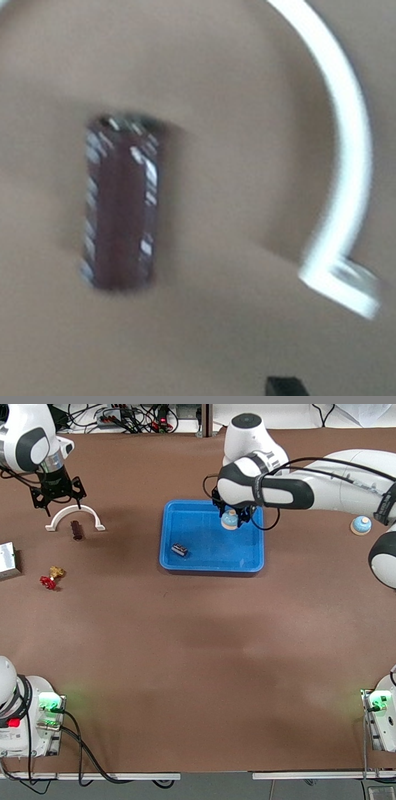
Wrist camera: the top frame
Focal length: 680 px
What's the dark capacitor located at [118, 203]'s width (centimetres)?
2.6 cm wide.
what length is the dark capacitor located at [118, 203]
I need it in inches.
around 2.6 in
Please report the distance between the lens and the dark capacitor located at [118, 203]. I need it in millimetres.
242 mm, roughly.
